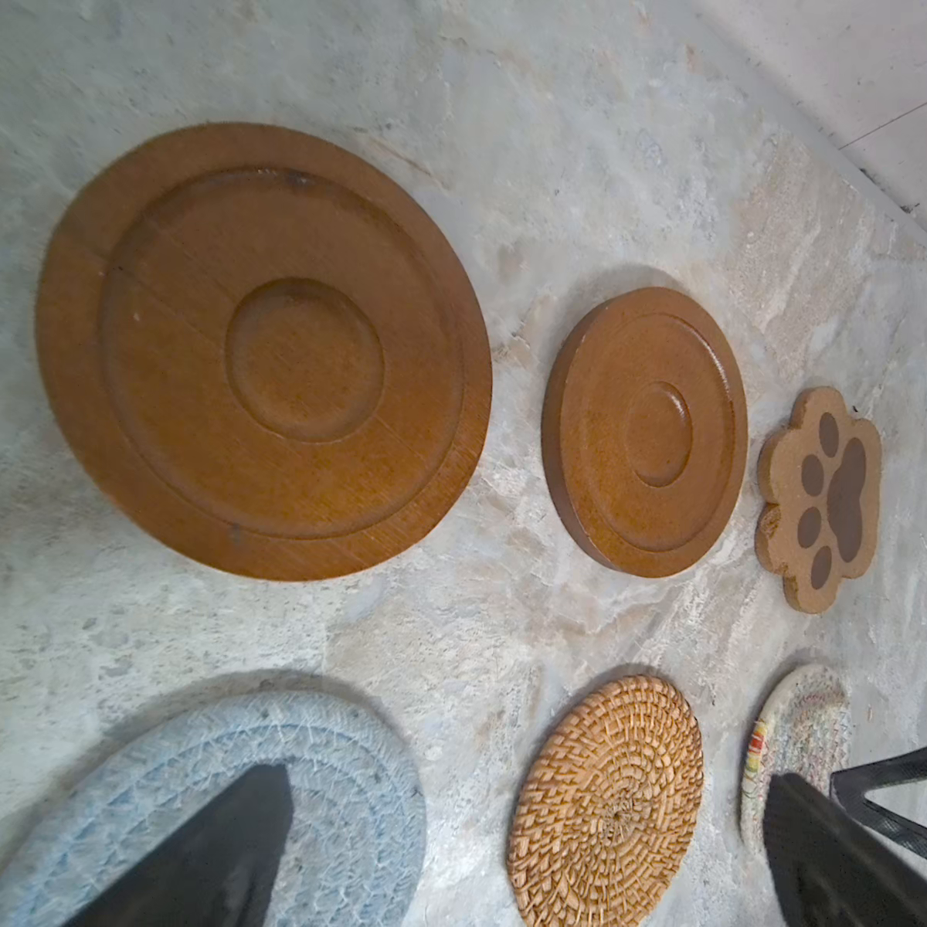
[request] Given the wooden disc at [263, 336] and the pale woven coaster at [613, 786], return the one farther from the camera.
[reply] The pale woven coaster.
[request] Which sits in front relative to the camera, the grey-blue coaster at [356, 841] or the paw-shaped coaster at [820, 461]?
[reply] The grey-blue coaster.
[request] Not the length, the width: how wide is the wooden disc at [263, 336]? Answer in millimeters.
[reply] About 107 mm.
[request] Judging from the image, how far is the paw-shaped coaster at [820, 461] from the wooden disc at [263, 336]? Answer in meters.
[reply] About 0.278 m.
